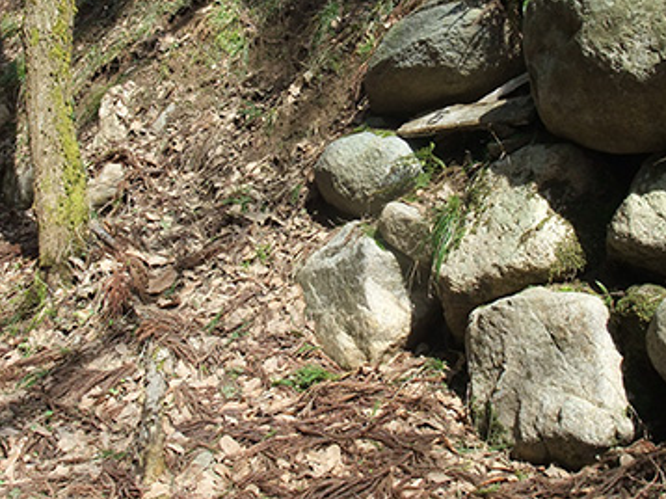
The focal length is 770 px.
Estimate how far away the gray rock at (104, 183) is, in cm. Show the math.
Edges: (123, 166), (89, 205)
Actual span ≈ 34.9 cm
Span in pixels = sqrt((123 - 89)^2 + (205 - 166)^2) = 52 px
Distance from the camera = focal length * actual span / span in pixels = 770 * 34.9 / 52 = 516.8 cm
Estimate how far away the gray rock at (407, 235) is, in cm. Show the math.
Edges: (415, 205), (415, 266)
Actual span ≈ 29.8 cm
Span in pixels = 266 - 205 = 61 px
Distance from the camera = focal length * actual span / span in pixels = 770 * 29.8 / 61 = 376.2 cm
